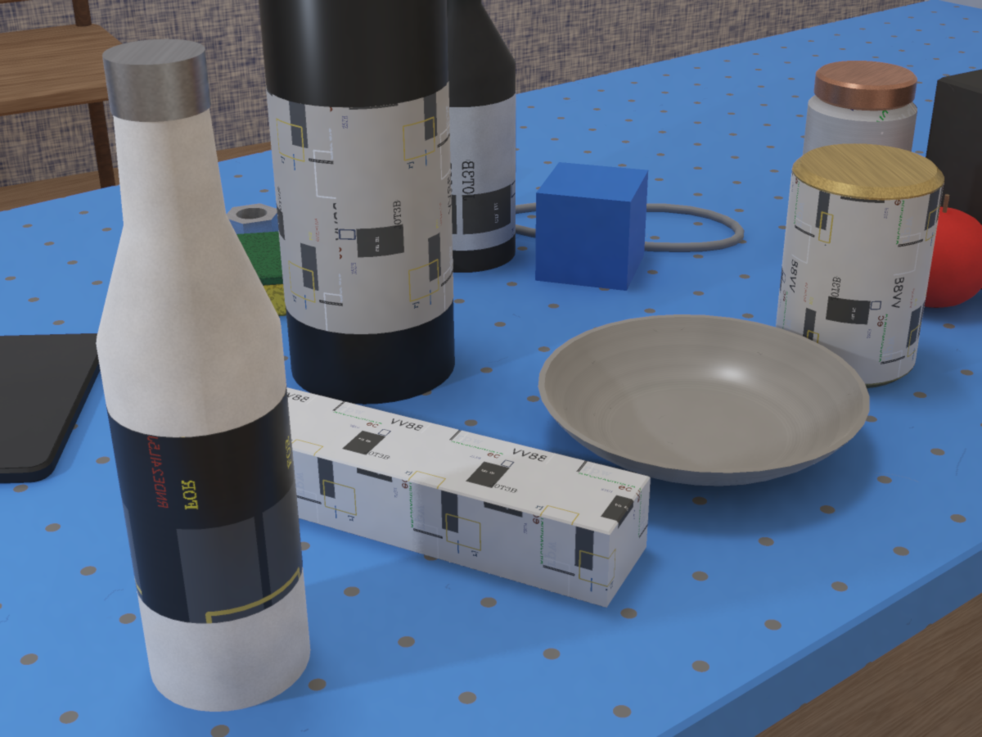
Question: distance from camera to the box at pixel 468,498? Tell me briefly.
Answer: Around 21 in.

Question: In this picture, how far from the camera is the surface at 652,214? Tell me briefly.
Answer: Estimated at 36 in.

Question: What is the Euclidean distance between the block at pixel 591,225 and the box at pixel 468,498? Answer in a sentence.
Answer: The distance is about 11 in.

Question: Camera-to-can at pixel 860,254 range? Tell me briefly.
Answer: Somewhere near 25 in.

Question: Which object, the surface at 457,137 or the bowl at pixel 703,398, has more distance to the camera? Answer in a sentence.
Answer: The surface at 457,137 is the farther one.

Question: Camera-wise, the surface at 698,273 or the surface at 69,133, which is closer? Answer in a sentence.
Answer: The surface at 698,273 is closest.

